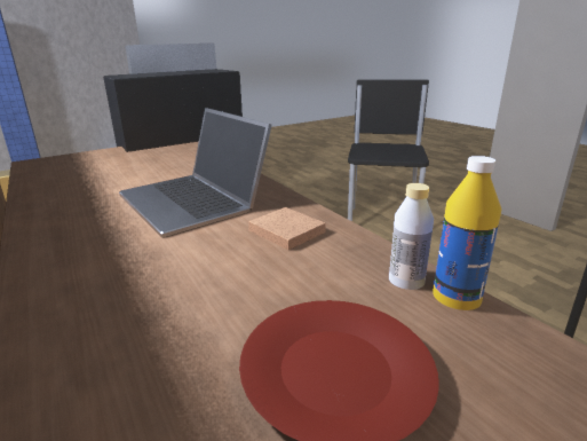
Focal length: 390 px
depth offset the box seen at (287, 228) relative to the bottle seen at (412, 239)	7.0 in
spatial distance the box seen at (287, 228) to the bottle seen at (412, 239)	9.9 in
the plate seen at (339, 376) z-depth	17.2 in
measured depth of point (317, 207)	34.6 in
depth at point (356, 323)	20.0 in
